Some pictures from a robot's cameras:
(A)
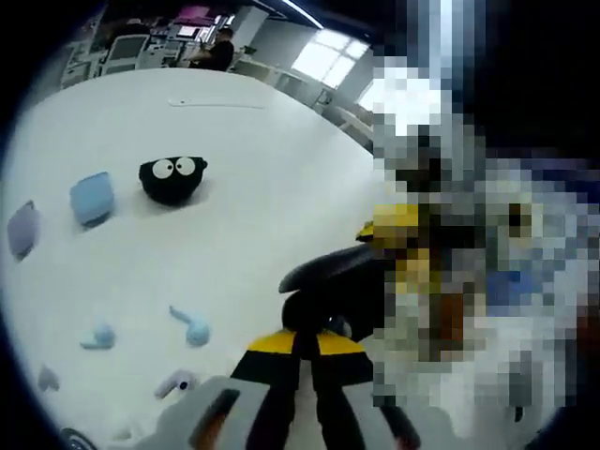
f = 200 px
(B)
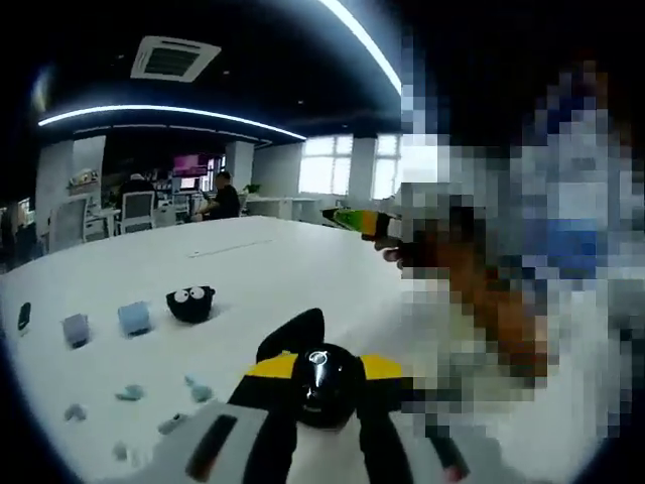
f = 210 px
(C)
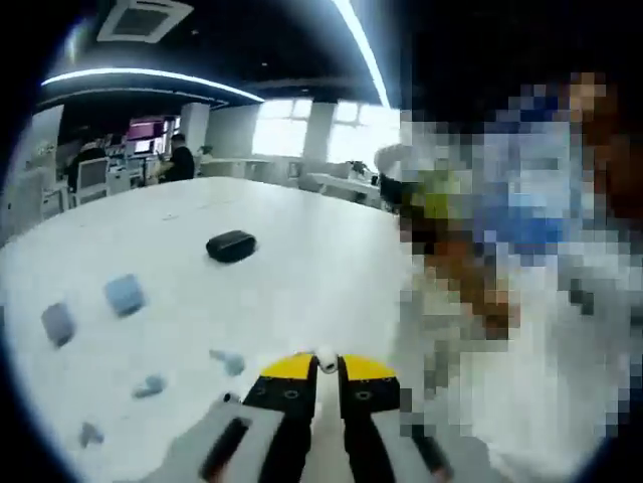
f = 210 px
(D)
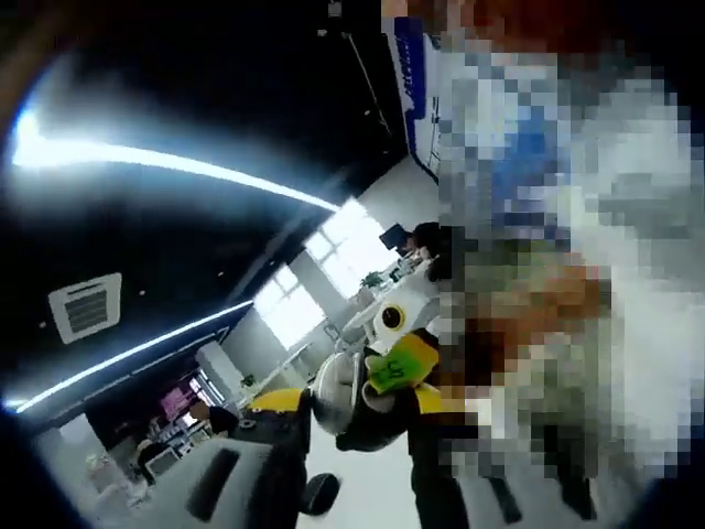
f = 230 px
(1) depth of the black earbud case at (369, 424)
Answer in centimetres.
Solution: 9.4
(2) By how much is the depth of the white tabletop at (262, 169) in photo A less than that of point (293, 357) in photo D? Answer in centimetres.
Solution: 432.7
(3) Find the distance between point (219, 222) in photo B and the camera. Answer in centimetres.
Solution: 103.7
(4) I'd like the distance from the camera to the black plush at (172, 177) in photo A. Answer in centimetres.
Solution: 15.0
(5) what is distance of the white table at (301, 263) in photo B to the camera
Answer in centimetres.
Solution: 52.1
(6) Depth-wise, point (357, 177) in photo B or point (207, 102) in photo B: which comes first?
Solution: point (207, 102) in photo B
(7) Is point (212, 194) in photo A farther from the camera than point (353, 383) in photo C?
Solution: yep
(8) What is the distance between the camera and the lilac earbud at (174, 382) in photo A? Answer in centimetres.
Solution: 8.2
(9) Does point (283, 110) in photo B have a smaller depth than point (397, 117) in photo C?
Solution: yep
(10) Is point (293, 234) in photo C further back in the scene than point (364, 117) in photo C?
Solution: nope
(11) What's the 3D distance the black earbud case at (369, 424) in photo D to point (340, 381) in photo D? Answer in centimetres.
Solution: 2.7
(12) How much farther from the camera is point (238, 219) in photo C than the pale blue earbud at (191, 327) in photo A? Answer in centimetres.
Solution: 37.5
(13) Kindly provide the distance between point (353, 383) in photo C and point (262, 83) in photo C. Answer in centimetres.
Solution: 522.7
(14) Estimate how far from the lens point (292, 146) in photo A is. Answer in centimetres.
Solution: 40.1
